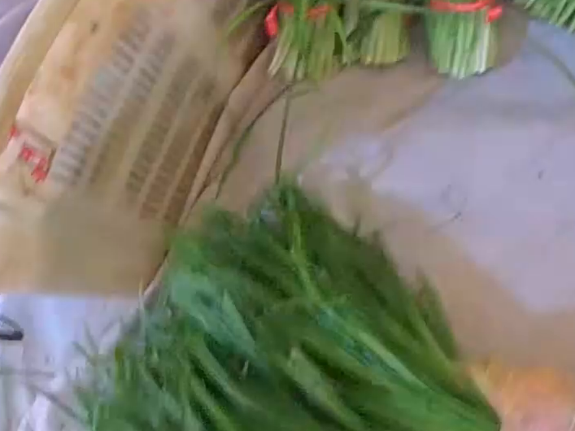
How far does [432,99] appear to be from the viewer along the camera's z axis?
564 millimetres

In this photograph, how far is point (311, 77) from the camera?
1.986ft

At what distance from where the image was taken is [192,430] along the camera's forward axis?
387 millimetres

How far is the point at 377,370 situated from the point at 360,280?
113 millimetres

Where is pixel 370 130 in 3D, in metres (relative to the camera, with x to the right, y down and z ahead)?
(0.094, -0.100, 0.576)

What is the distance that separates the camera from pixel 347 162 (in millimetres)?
577

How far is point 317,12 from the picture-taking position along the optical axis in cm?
53.5

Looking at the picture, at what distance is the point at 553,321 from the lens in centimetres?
45.7

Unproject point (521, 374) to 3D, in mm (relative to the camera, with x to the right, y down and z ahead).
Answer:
(185, 128, 356)

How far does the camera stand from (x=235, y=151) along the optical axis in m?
0.638

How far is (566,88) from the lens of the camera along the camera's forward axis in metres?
0.508

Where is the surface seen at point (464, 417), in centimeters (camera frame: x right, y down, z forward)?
(14.2, 16.9, 37.4)

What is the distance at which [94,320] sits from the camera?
1.545 ft
